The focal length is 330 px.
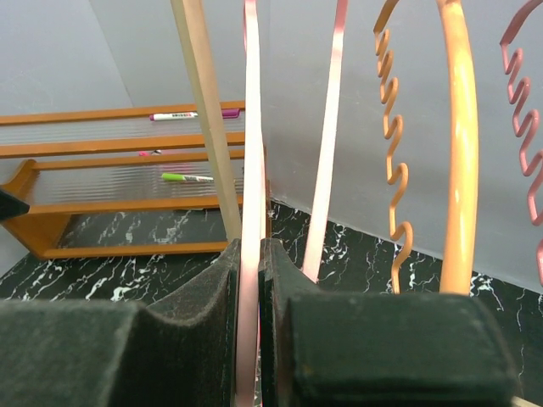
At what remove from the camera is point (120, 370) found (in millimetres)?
31

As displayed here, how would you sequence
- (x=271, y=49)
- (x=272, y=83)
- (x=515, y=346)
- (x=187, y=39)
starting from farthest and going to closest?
1. (x=272, y=83)
2. (x=271, y=49)
3. (x=187, y=39)
4. (x=515, y=346)

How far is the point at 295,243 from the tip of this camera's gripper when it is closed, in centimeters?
56.4

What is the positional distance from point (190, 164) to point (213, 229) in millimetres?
160

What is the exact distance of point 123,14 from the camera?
0.67 meters

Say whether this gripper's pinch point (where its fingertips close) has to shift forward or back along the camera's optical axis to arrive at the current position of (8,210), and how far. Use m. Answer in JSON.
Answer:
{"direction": "forward", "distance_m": 0.233}

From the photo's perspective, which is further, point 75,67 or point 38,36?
point 75,67

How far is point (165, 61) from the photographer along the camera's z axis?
2.290 ft

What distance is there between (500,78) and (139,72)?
2.300 feet

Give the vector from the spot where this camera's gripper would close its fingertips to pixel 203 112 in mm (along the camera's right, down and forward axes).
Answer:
(-57, -106, 165)

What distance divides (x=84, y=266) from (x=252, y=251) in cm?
70.3

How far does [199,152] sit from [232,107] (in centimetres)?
17.9

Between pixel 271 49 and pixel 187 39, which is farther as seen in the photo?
pixel 271 49

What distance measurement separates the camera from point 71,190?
0.63 m

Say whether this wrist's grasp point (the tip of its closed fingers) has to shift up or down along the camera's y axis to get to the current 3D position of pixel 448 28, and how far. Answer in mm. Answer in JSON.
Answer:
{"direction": "up", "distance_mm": 107}

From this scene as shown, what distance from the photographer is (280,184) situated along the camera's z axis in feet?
2.52

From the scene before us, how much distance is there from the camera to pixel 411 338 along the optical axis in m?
0.03

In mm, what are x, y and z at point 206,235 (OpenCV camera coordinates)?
(-143, 63, 730)

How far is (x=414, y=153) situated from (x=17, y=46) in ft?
2.41

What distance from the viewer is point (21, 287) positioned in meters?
0.67

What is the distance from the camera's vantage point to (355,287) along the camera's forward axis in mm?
633

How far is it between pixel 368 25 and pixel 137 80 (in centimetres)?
55.6

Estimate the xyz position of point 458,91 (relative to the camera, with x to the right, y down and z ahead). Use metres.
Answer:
(0.084, -0.052, 0.149)

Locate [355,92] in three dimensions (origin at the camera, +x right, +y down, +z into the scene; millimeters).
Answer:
(135, -184, 537)

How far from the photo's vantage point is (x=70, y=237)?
0.75m

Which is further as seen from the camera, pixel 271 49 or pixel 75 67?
pixel 75 67

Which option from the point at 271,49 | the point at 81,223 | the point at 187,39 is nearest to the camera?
the point at 187,39
